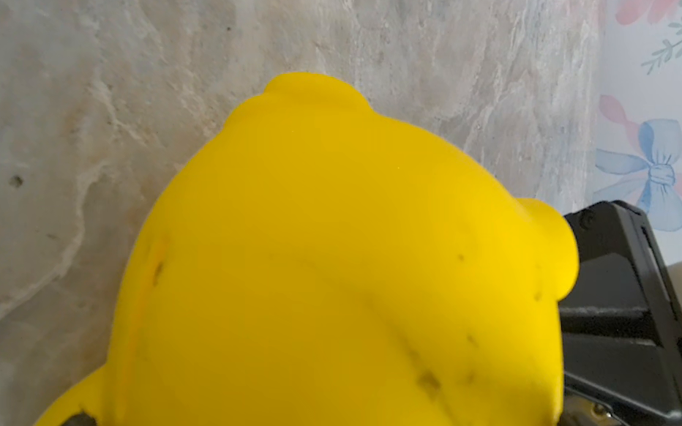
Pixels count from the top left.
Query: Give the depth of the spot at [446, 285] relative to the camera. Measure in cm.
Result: 8.4
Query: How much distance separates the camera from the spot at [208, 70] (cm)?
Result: 14.1
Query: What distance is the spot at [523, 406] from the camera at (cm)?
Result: 8.9
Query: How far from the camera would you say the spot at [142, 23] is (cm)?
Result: 12.2
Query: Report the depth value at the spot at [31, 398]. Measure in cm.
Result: 11.7
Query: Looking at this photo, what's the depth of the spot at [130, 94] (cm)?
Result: 12.3
